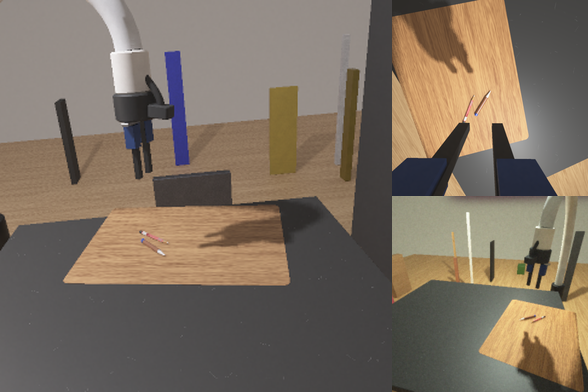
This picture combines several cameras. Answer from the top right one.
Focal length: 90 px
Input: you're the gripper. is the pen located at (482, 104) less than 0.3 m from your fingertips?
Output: yes
